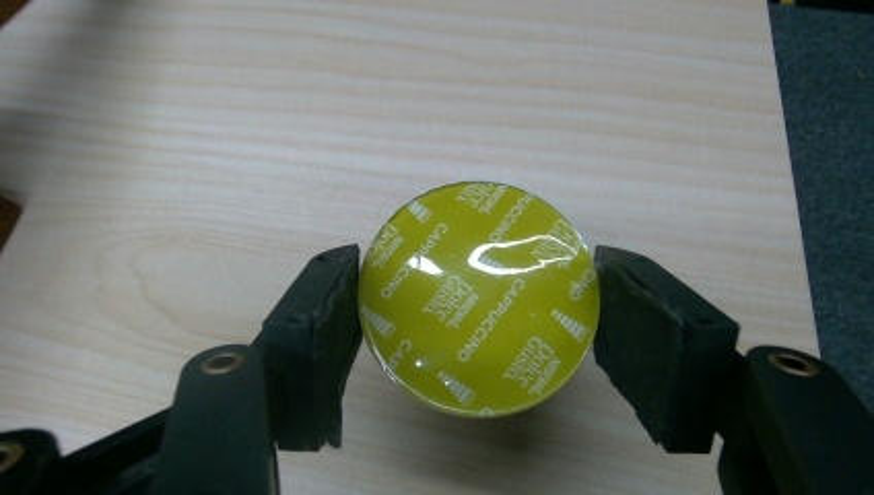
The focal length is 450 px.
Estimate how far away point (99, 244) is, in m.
0.151
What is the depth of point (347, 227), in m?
0.149
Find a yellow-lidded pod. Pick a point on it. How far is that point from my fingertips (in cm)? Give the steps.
Where the fingertips would meet: pixel (471, 273), depth ≈ 11.2 cm
Yellow-lidded pod: pixel (477, 291), depth ≈ 8.2 cm
Forward = object depth − fingertip depth = 8.2 − 11.2 = -3.0 cm
Right of the fingertips ≈ -0.1 cm
Down from the fingertips ≈ 0.2 cm
Total distance = √(forward² + right² + down²) = √((-3.0)² + (-0.1)² + 0.2²) = 3.0 cm
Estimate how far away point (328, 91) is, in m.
0.170
